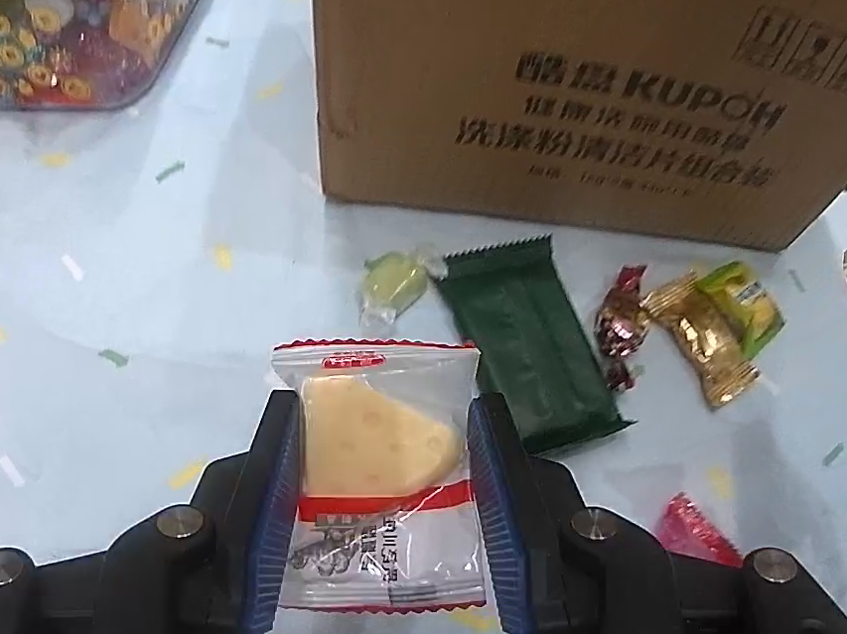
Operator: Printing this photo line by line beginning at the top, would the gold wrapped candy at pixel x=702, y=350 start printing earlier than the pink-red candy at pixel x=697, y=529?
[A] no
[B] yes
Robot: B
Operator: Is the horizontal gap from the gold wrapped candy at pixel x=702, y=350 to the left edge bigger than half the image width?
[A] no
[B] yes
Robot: B
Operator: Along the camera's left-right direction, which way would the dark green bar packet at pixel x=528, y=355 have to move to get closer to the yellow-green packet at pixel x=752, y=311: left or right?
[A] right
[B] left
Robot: A
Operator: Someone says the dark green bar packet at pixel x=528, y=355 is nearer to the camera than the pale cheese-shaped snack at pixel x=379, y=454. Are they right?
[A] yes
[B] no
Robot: B
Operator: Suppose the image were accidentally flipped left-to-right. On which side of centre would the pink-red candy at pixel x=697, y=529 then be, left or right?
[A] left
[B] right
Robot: A
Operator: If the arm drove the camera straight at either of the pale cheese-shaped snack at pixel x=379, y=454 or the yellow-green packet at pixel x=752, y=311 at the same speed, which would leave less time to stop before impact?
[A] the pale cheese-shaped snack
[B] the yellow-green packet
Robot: A
